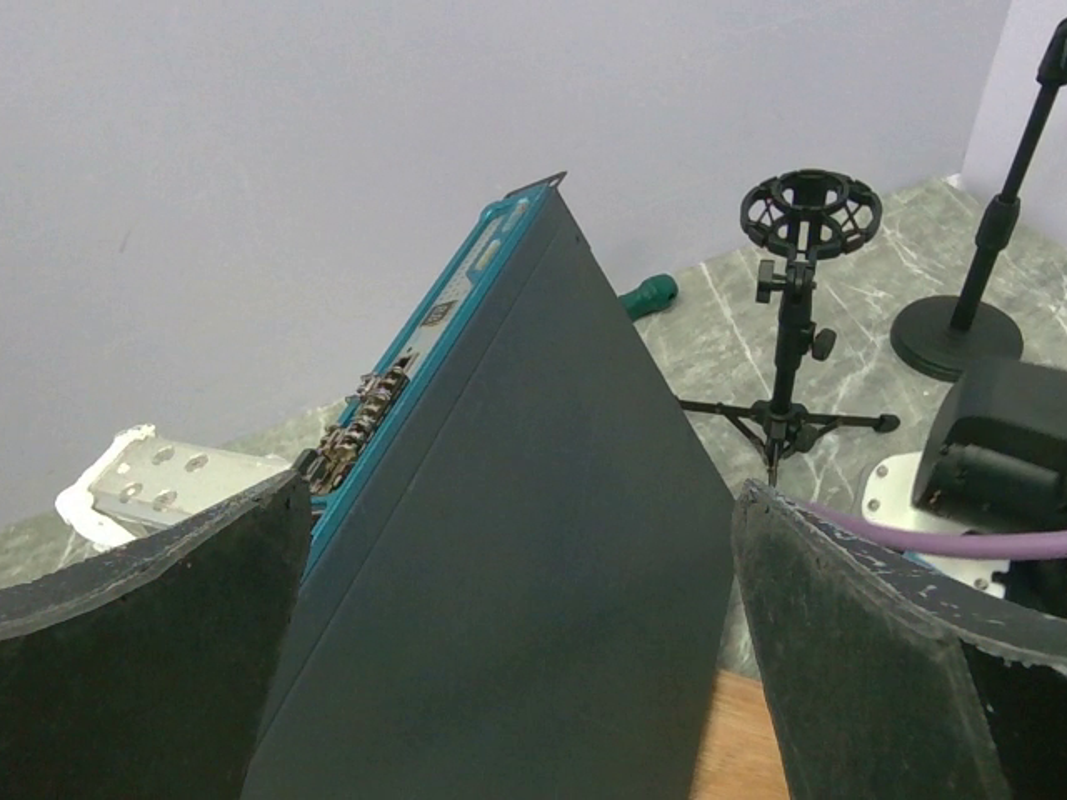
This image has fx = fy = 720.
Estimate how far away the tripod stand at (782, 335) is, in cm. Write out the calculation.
Actual size ≈ 20.9 cm
Endpoints: (769, 178), (792, 454)
Apparent size = sqrt((792 - 769)^2 + (454 - 178)^2) = 277 px
Depth = focal length * actual size / apparent size = 720 * 20.9 / 277 = 54.3 cm
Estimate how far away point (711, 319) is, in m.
0.729
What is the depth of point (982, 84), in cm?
80.0
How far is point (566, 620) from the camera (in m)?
0.333
